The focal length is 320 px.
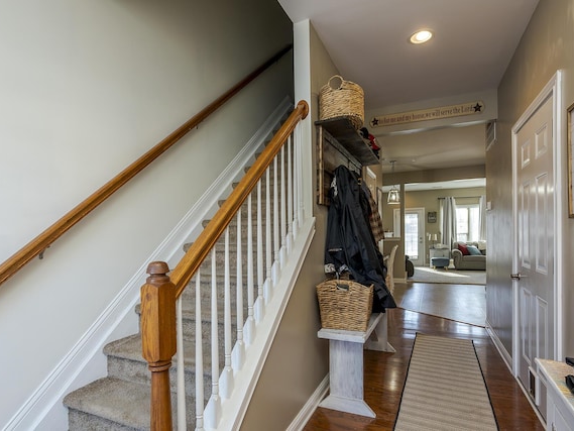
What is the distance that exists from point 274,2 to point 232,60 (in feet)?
4.65

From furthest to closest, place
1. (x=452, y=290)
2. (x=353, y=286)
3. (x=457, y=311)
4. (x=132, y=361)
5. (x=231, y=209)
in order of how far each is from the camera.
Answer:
1. (x=452, y=290)
2. (x=457, y=311)
3. (x=353, y=286)
4. (x=132, y=361)
5. (x=231, y=209)

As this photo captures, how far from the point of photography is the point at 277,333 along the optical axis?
167cm

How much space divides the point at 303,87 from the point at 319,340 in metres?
1.79

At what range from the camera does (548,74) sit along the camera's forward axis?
1826mm

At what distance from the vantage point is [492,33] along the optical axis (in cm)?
227

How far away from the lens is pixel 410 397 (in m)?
2.26

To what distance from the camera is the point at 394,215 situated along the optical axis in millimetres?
11108

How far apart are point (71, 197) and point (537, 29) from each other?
2970mm

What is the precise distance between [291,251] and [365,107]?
2.53 metres

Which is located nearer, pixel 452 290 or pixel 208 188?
pixel 208 188

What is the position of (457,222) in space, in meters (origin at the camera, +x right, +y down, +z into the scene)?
(5.87, 0.24, 10.72)

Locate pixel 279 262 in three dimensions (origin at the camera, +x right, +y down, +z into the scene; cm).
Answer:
(-4, 27, 178)

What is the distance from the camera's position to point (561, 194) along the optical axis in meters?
1.61

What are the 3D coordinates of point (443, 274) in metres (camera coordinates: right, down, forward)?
(4.41, 1.65, 8.78)

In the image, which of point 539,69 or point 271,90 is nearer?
point 539,69

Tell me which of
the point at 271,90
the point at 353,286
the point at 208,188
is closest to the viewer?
the point at 353,286

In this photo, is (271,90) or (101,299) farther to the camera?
(271,90)

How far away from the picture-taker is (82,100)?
5.85 ft

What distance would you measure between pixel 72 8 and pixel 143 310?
5.88 feet

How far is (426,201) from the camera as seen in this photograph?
1100cm

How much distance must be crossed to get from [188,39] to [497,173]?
307cm

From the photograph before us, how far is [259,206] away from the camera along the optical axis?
5.07 ft
